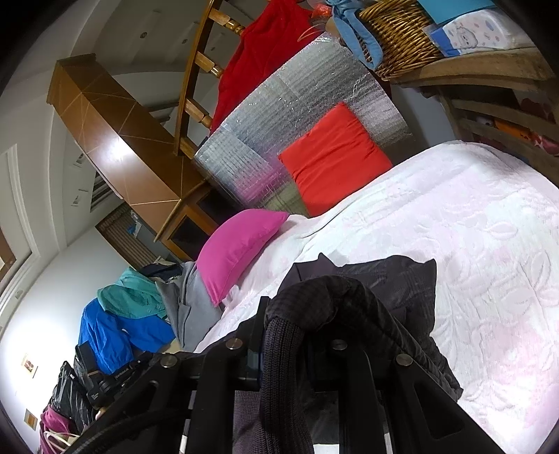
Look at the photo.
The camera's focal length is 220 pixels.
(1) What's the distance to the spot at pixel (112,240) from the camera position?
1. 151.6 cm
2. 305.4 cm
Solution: 2
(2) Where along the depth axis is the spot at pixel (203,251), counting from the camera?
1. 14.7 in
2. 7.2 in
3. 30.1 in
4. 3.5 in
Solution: 3
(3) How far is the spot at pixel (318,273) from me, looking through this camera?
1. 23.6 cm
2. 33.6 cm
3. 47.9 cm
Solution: 3
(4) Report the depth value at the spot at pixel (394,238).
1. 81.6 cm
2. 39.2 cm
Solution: 2
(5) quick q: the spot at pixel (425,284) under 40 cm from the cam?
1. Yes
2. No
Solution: 1
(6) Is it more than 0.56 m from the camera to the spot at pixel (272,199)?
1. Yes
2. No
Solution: 1
